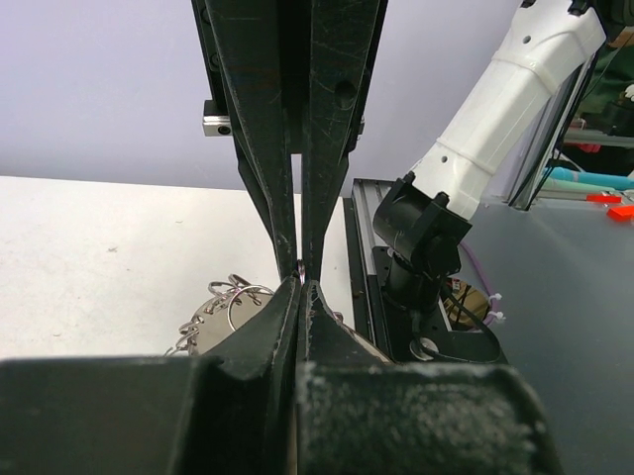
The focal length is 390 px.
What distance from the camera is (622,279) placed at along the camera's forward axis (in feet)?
1.78

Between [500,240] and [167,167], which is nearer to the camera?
[500,240]

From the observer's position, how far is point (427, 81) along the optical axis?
610mm

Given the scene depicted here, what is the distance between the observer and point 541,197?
729 mm

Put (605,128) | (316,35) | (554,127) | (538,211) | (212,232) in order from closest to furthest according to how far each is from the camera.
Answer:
(316,35) → (212,232) → (554,127) → (538,211) → (605,128)

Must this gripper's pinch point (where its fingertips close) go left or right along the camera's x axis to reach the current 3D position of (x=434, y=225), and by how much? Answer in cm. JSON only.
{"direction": "right", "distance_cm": 11.6}

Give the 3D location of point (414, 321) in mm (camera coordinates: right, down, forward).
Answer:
(111, 89, 436)

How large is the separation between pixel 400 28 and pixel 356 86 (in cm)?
51.5

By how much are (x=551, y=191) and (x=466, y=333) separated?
47.2 cm

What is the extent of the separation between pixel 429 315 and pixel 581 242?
1.145 feet

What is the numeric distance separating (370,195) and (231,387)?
662 mm

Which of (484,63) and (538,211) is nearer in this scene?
(484,63)

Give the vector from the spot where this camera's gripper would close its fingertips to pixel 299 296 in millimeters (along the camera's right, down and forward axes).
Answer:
(0, 0, -28)

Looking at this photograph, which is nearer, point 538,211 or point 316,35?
point 316,35

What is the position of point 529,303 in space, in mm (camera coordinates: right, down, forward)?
(272, 78, 491)

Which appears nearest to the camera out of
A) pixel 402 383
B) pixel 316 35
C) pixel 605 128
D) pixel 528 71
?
pixel 402 383

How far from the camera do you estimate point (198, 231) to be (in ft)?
1.85

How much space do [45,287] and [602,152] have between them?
4.648 feet

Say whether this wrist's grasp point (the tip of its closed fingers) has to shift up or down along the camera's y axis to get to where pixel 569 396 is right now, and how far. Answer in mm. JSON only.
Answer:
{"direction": "down", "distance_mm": 137}

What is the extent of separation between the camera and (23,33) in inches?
22.45

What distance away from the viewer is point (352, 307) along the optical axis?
465 mm

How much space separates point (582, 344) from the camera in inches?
17.30

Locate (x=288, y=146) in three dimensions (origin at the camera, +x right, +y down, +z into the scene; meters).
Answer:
(-0.010, -0.035, 0.145)

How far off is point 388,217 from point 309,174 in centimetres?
26.4

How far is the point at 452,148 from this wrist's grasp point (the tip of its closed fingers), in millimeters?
275

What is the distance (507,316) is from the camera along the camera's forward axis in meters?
0.47

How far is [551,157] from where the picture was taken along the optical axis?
25.22 inches
